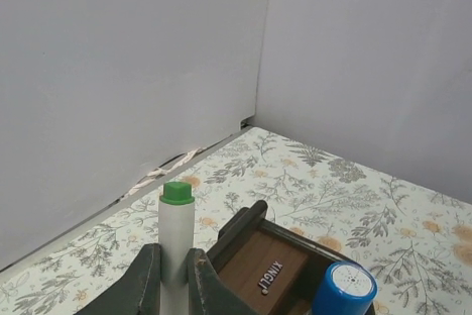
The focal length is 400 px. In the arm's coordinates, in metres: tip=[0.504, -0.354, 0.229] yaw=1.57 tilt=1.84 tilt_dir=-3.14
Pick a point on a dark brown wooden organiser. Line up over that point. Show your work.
Dark brown wooden organiser: pixel (251, 243)
Spot straight below the gripper: (174, 255)
Gap right in the image ≈ 0.051 m
Gap up in the image ≈ 0.091 m
Image right, in the arm's axes = (cos(yaw), sin(yaw)) = (cos(1.57), sin(1.57)) = (0.001, 1.000)
Image up, in the arm's axes = (-sin(yaw), cos(yaw)) = (-1.000, 0.001)
Move = gap right × image right + gap up × image up = 0.051 × (0.001, 1.000) + 0.091 × (-1.000, 0.001) = (-0.091, 0.051) m
Target = tip + move = (0.504, -0.354) + (-0.091, 0.051) = (0.413, -0.303) m
Distance to move = √((-0.091)² + 0.051²) = 0.104 m
Lined up before moving (within 0.02 m)? 0.104 ≥ 0.02, so no
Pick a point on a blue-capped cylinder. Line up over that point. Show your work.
Blue-capped cylinder: pixel (345, 294)
Spot straight below the gripper: (174, 255)
Gap right in the image ≈ 0.089 m
Gap up in the image ≈ 0.031 m, ignoring height (the point only appears below the landing spot because of the viewpoint)
Image right, in the arm's axes = (cos(yaw), sin(yaw)) = (cos(1.57), sin(1.57)) = (0.001, 1.000)
Image up, in the arm's axes = (-sin(yaw), cos(yaw)) = (-1.000, 0.001)
Move = gap right × image right + gap up × image up = 0.089 × (0.001, 1.000) + 0.031 × (-1.000, 0.001) = (-0.031, 0.089) m
Target = tip + move = (0.504, -0.354) + (-0.031, 0.089) = (0.473, -0.265) m
Distance to move = √((-0.031)² + 0.089²) = 0.094 m
Lined up before moving (within 0.02 m)? 0.094 ≥ 0.02, so no
